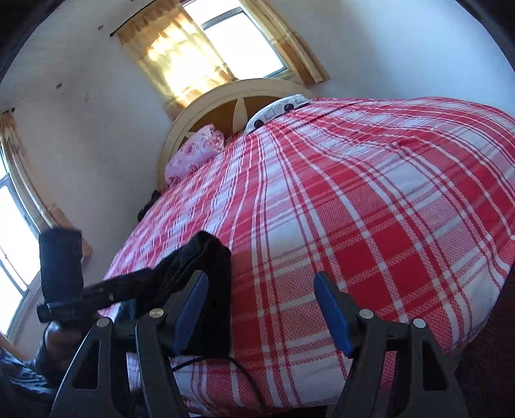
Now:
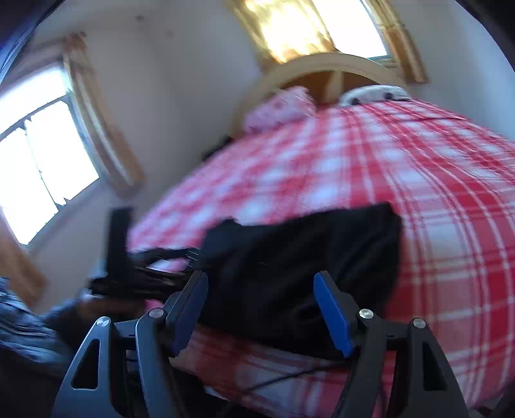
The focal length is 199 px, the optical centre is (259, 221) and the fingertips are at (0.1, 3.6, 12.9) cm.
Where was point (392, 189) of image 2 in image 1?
[254, 206]
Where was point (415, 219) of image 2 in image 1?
[261, 228]
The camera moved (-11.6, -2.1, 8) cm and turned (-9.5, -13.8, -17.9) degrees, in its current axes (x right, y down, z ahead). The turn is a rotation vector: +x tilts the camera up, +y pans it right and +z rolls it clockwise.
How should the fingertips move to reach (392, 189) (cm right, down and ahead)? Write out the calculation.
Match in image 1: (254, 206)
Lens distortion: too large to triangulate
Depth by eye ~ 25.3 cm
Right of the camera ~ 20.5 cm
Down from the camera ~ -4.9 cm
From the fingertips = (right, down, depth) - fingertips = (20.5, -4.9, 25.3) - (0.1, 3.6, 12.9) = (20.4, -8.5, 12.4) cm
Between the fingers? no
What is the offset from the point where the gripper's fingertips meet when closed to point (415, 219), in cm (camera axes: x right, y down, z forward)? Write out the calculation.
Match in image 1: (261, 228)
Lens distortion: too large to triangulate
Depth by eye ~ 18.3 cm
Right of the camera ~ 18.6 cm
Down from the camera ~ -0.2 cm
From the fingertips = (right, down, depth) - fingertips = (18.6, -0.2, 18.3) - (0.1, 3.6, 12.9) = (18.5, -3.8, 5.4) cm
Between the fingers? no
